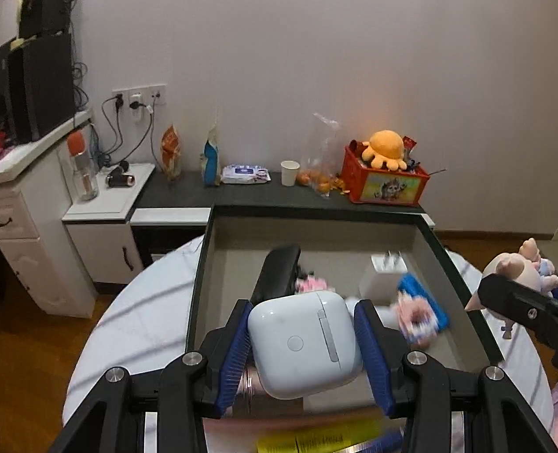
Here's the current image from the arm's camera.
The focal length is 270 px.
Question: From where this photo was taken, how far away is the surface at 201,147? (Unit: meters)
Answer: Relative to the camera, the surface at 201,147 sits at a depth of 1.088 meters.

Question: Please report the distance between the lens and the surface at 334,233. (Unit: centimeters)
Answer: The surface at 334,233 has a depth from the camera of 34.9 centimeters.

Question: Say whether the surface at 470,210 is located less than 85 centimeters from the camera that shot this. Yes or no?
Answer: No

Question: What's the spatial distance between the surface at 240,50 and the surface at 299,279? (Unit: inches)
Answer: Measured in 3D, the distance from the surface at 240,50 to the surface at 299,279 is 36.8 inches.

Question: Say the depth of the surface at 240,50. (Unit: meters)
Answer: Relative to the camera, the surface at 240,50 sits at a depth of 0.862 meters.

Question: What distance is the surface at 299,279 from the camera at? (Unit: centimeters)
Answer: Relative to the camera, the surface at 299,279 sits at a depth of 29.1 centimeters.

